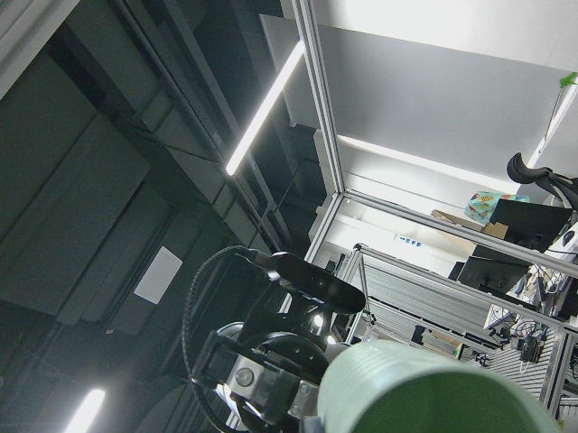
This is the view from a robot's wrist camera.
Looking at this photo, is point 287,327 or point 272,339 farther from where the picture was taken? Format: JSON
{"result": "point 287,327"}
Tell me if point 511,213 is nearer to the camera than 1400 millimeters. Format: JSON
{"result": false}
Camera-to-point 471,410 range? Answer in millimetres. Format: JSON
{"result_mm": 182}
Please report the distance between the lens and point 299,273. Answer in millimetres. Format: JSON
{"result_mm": 355}
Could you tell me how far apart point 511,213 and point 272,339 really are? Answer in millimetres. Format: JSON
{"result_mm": 2086}
